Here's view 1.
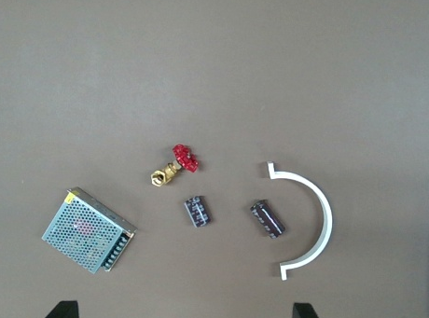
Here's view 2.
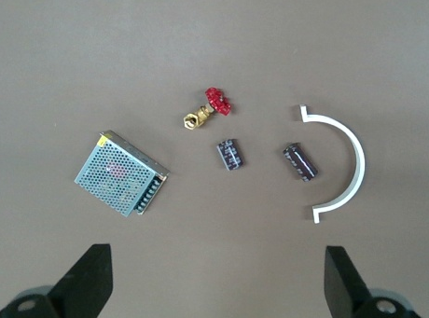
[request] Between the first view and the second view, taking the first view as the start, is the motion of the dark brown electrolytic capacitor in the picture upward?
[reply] yes
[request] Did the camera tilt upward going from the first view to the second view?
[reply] no
